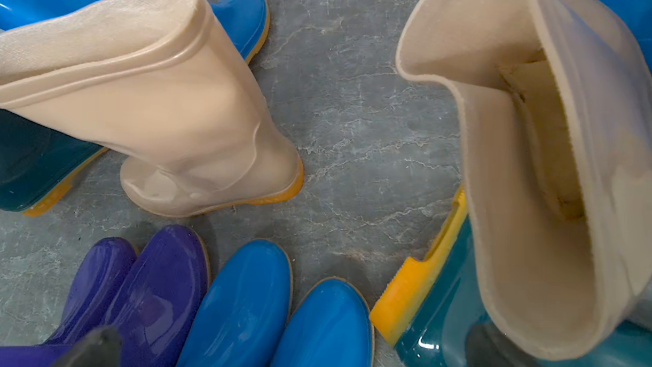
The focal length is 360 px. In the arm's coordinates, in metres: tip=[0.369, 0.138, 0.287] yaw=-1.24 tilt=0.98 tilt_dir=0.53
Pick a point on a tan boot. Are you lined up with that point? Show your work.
Tan boot: at (604, 197)
Spot straight below the gripper: (378, 344)
Gap right in the image ≈ 0.099 m
Gap up in the image ≈ 0.041 m
Image right, in the arm's axes = (cos(yaw), sin(yaw)) = (cos(-1.24), sin(-1.24)) = (0.325, -0.946)
Image up, in the arm's axes = (-sin(yaw), cos(yaw)) = (0.946, 0.325)
Move = gap right × image right + gap up × image up = 0.099 × (0.325, -0.946) + 0.041 × (0.946, 0.325) = (0.071, -0.080) m
Target = tip + move = (0.369, 0.138) + (0.071, -0.080) = (0.440, 0.058) m
Distance to move = √(0.071² + (-0.080)²) = 0.107 m
Lined up (within 0.02 m)? 0.107 ≥ 0.02, so no
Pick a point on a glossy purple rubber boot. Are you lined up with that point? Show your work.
Glossy purple rubber boot: at (152, 311)
Spot straight below the gripper: (378, 344)
Gap right in the image ≈ -0.217 m
Gap up in the image ≈ 0.025 m
Image right, in the arm's axes = (cos(yaw), sin(yaw)) = (cos(-1.24), sin(-1.24)) = (0.325, -0.946)
Image up, in the arm's axes = (-sin(yaw), cos(yaw)) = (0.946, 0.325)
Move = gap right × image right + gap up × image up = -0.217 × (0.325, -0.946) + 0.025 × (0.946, 0.325) = (-0.047, 0.213) m
Target = tip + move = (0.369, 0.138) + (-0.047, 0.213) = (0.322, 0.351) m
Distance to move = √((-0.047)² + 0.213²) = 0.218 m
Lined up (within 0.02 m)? 0.218 ≥ 0.02, so no
